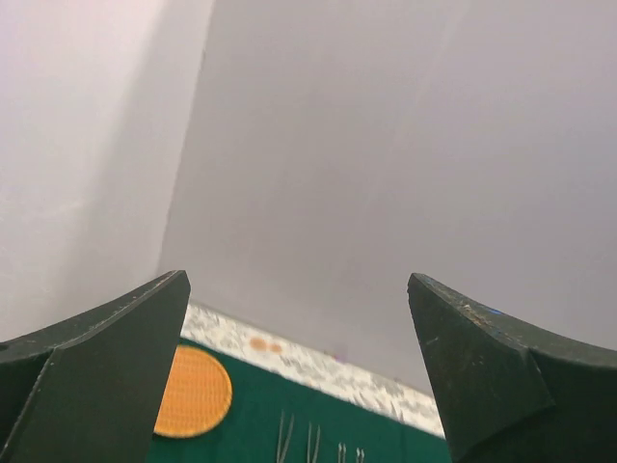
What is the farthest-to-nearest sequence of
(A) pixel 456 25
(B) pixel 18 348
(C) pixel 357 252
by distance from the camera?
1. (C) pixel 357 252
2. (A) pixel 456 25
3. (B) pixel 18 348

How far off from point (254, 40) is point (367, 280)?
1.703 ft

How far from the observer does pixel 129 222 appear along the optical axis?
64.1 centimetres

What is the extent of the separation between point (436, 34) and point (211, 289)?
683 mm

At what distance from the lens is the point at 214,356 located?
751mm

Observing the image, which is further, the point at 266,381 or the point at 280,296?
the point at 280,296

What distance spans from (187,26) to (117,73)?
0.19 metres

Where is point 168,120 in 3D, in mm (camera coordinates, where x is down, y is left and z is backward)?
(-197, 228, -646)

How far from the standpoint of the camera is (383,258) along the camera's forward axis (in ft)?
2.60

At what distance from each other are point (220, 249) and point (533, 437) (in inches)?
31.31

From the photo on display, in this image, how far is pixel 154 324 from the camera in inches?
4.58

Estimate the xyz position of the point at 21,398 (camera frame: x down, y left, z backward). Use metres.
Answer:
(0.027, 0.046, -0.062)

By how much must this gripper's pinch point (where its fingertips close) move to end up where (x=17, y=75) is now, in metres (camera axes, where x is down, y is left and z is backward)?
(-0.161, 0.253, -0.186)

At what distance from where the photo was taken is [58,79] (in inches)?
14.97

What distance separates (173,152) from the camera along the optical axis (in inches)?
28.05

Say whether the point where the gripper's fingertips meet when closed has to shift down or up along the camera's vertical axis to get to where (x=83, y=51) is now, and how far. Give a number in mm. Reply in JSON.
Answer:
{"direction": "up", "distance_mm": 215}

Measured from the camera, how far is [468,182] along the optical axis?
0.71m

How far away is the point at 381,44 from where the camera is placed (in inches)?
25.32

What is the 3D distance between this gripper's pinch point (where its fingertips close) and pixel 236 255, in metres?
0.70

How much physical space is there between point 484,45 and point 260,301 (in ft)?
2.18

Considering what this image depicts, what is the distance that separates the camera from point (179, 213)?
2.668 feet

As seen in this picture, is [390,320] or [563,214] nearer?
[563,214]

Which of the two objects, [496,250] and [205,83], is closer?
[205,83]

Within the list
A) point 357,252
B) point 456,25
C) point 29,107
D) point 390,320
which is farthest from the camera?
point 390,320

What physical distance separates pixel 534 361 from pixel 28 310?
0.55m

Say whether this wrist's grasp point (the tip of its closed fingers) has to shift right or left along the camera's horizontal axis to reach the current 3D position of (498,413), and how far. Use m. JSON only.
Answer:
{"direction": "right", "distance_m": 0.045}

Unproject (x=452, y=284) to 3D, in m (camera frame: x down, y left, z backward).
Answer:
(0.103, -0.320, -0.794)
